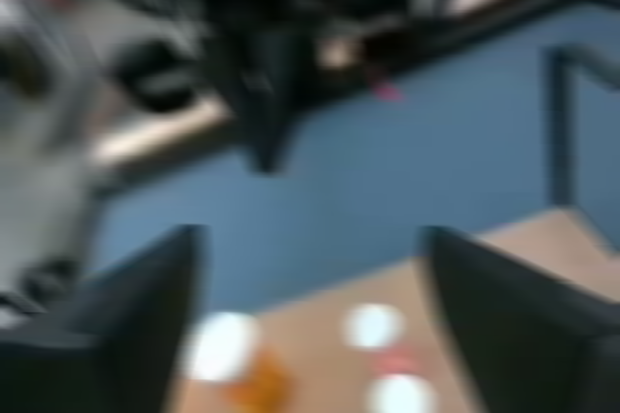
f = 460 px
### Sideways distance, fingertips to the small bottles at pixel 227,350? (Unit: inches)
Maybe 1.5 inches to the left.

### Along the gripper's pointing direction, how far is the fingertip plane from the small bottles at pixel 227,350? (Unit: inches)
The small bottles at pixel 227,350: 4.7 inches.

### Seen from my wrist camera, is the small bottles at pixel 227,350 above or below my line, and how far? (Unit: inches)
The small bottles at pixel 227,350 is 5.6 inches down.

